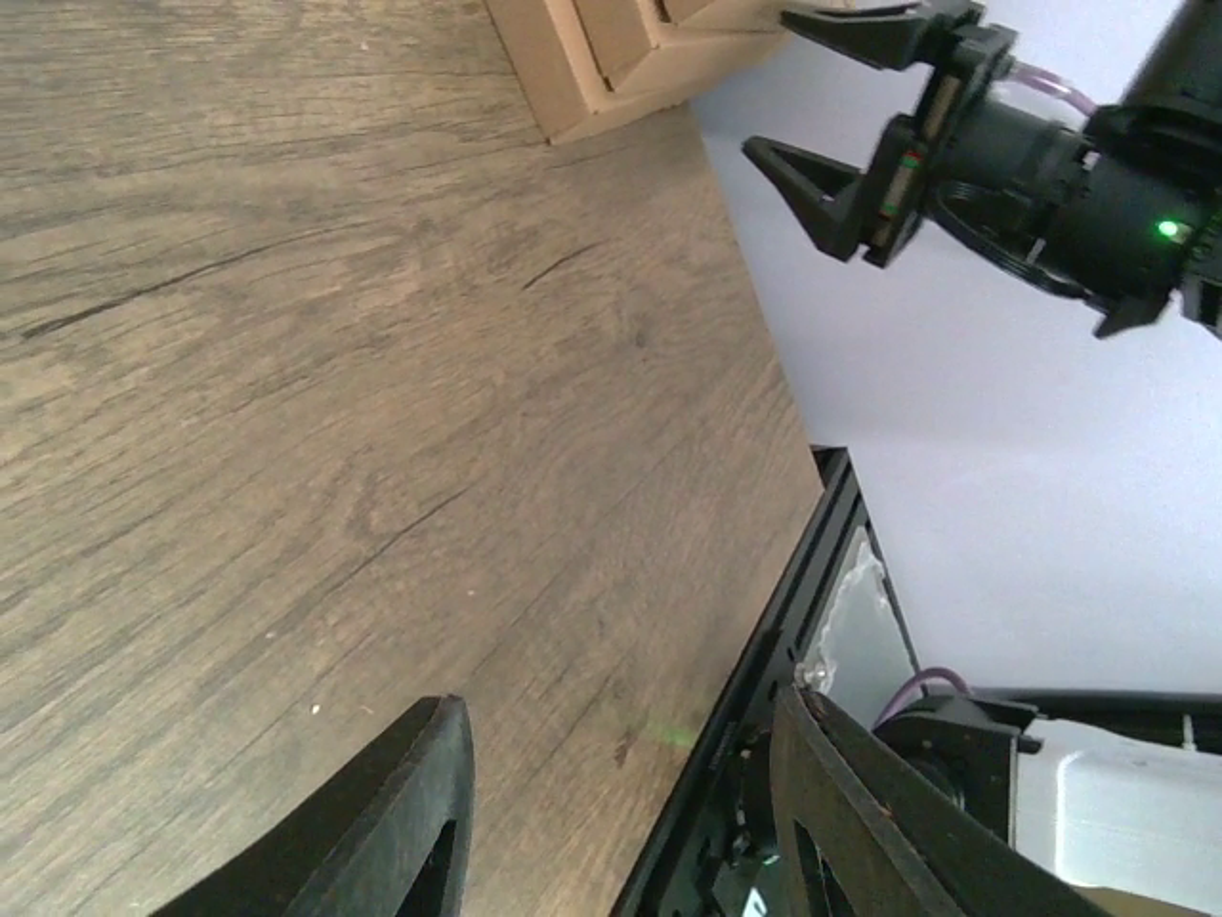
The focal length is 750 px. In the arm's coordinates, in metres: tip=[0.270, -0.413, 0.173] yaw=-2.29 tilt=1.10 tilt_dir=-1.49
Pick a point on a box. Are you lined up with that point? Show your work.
Box: at (646, 56)
Going straight down, the gripper lands at: (110, 705)
Offset right in the image ~ 0.149 m
Offset up in the image ~ 0.274 m
Image right, in the arm's axes = (cos(yaw), sin(yaw)) = (cos(-2.29), sin(-2.29)) = (-0.659, -0.752)
Image up, in the arm's axes = (-sin(yaw), cos(yaw)) = (0.752, -0.659)
Move = offset right * image right + offset up * image up = 0.149 * (-0.659, -0.752) + 0.274 * (0.752, -0.659) = (0.108, -0.293) m
New position = tip + move = (0.270, -0.413) + (0.108, -0.293) = (0.378, -0.706) m
Distance to move = sqrt(0.108**2 + (-0.293)**2) = 0.312 m
Lined up (within 0.02 m)? 0.312 >= 0.02, so no
